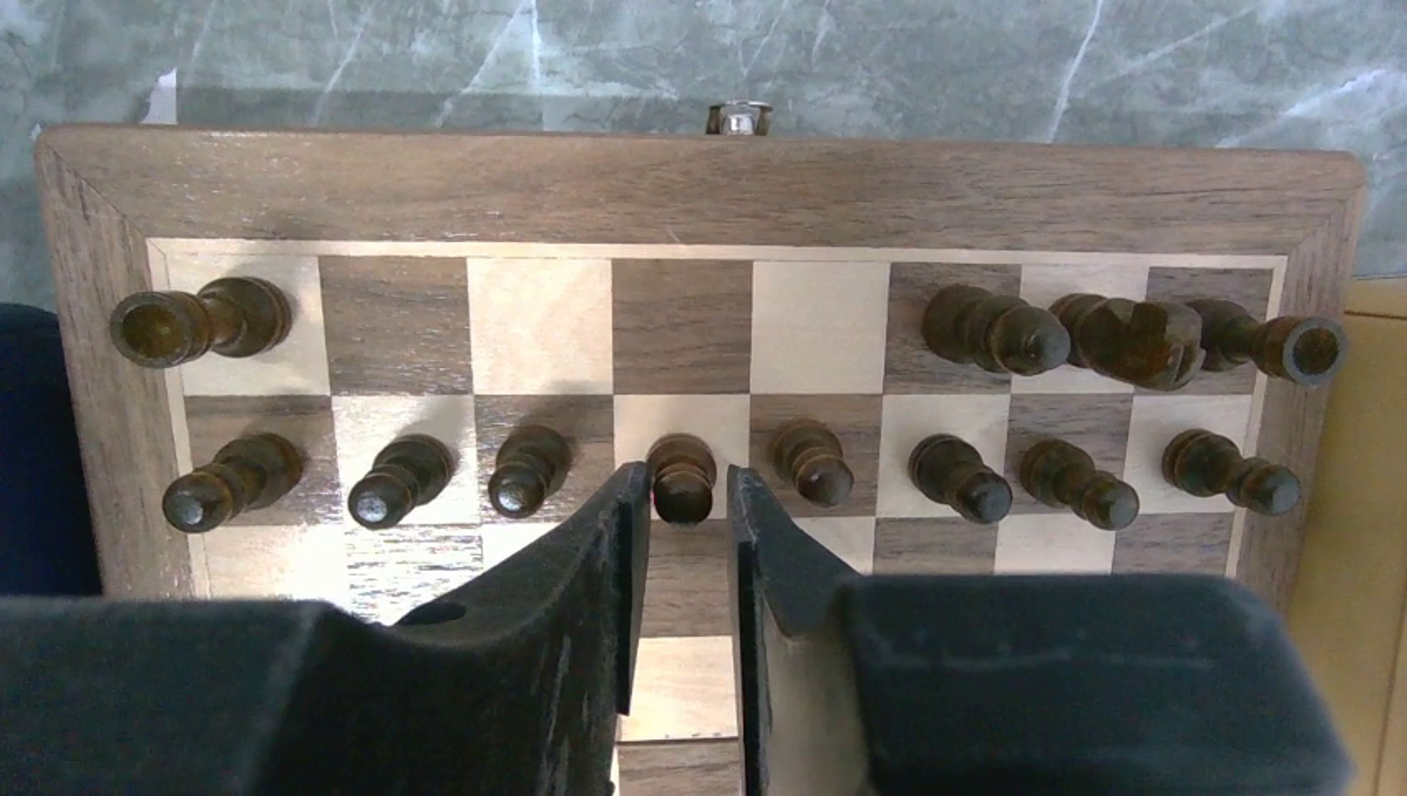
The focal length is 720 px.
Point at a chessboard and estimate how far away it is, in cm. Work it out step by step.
Location: (623, 291)
Opposite edges: (70, 372), (1324, 390)
Size in pixels = √((1324 − 70)² + (390 − 372)²) = 1254 px
Real size ≈ 28.7 cm
Distance = focal length × real size / size in pixels = 720 × 28.7 / 1254 = 16.5 cm
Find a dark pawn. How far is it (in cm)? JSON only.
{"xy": [251, 473], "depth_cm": 14.5}
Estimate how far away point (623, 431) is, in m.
0.16
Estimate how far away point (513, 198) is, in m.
0.15
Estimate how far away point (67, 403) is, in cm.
15.7
